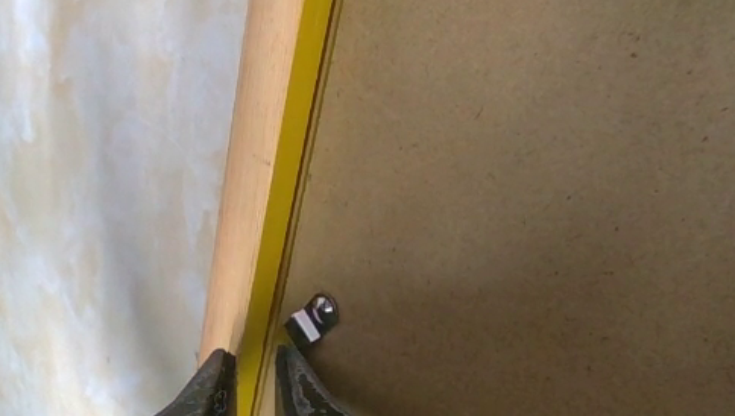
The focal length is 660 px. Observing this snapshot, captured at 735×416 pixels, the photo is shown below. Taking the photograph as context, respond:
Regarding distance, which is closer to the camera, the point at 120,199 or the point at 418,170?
the point at 418,170

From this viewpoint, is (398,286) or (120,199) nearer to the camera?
(398,286)

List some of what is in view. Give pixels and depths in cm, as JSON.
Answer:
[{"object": "board", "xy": [617, 204], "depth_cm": 9.7}]

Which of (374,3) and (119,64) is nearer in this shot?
(374,3)

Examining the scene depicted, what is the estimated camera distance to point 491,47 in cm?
10.6

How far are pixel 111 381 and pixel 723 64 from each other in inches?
8.57

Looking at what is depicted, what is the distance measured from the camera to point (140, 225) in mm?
203

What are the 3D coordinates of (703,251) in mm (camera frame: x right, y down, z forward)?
(43, 6, 91)

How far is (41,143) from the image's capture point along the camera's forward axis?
9.63 inches

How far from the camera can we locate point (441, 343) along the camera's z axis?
120 mm

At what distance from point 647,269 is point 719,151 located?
0.70 inches

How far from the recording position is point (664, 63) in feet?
0.300

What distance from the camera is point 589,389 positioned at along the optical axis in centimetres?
10.3

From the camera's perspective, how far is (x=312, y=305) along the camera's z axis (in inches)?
5.48

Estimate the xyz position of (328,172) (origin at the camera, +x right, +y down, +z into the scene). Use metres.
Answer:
(-0.008, -0.007, 0.131)

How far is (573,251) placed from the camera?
0.102 m

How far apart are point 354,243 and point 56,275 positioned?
176mm
